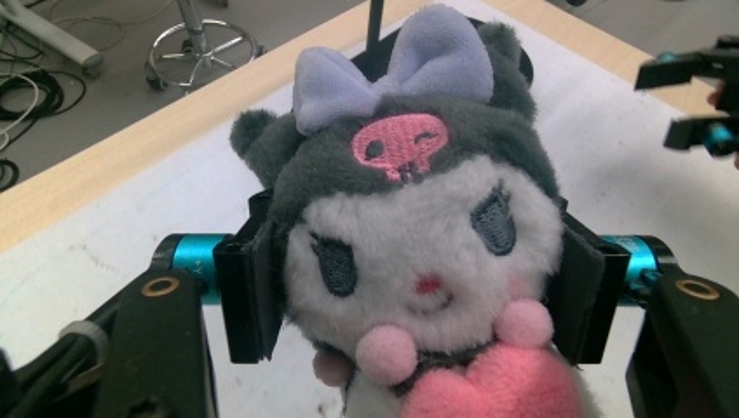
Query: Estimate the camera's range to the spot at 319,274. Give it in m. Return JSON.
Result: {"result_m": 0.077}
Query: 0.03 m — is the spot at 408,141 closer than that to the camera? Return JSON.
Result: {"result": false}
